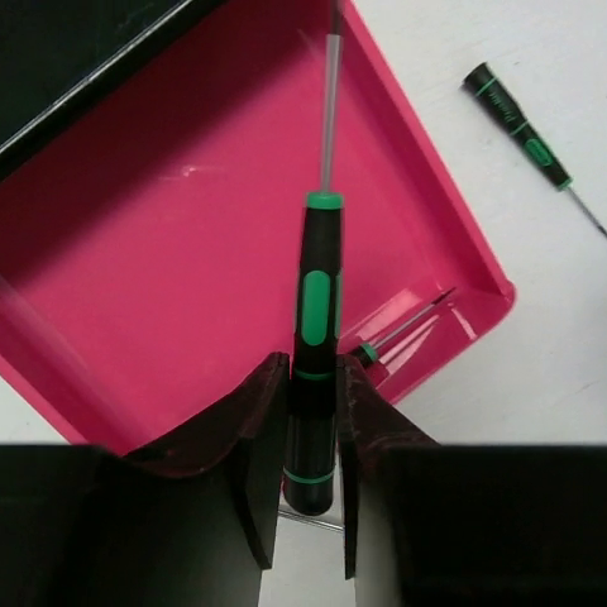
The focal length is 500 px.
Q1. How far is the fingertip position from the green-handled screwdriver at x=482, y=82?
1: 26 centimetres 2: 12 centimetres
A1. 1: 26 centimetres

